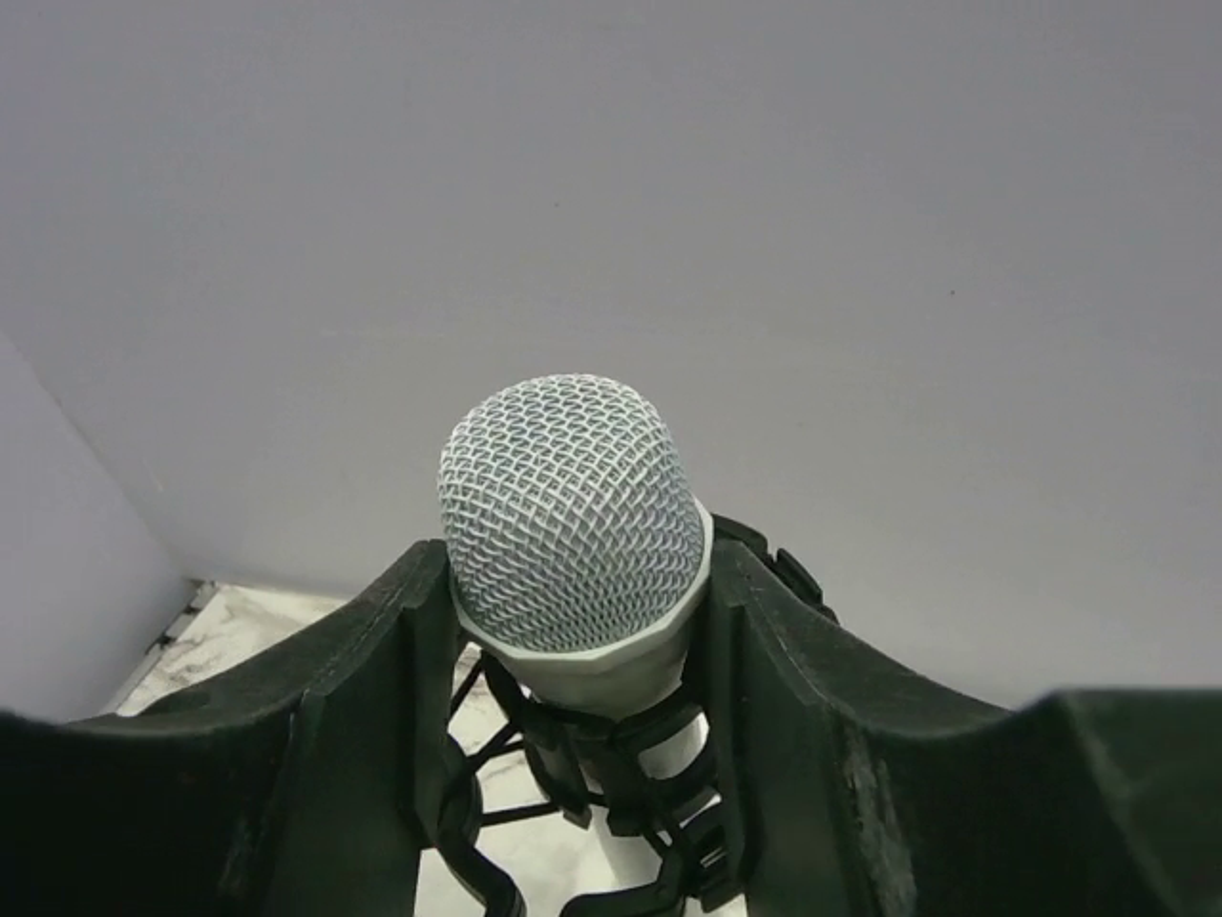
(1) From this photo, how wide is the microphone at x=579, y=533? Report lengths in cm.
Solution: Close to 4.6 cm.
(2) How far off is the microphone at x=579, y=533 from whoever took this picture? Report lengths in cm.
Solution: The camera is 11.6 cm from the microphone at x=579, y=533.
